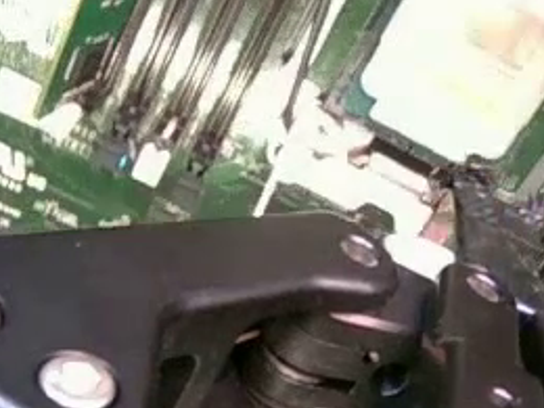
distance from camera to pixel (91, 306)? Roughly is fine. Tell me briefly. Answer: The depth is 8 cm.
Is the camera more than 14 cm away from pixel (17, 111)? Answer: yes
Tell me the distance from the viewpoint to pixel (30, 99). Roughly is fine. Tell me briefly. Answer: 23 cm, roughly.
Distance of pixel (53, 348) from the lens? Roughly is fine. Tell me briefly. Answer: It's about 7 cm away.
distance camera pixel (222, 283)
Roughly is fine. Tell me briefly. Answer: About 9 cm.
Please identify which of pixel (425, 331) and pixel (291, 191) is nearest the camera. Tell me briefly. Answer: Pixel (425, 331) is nearer.
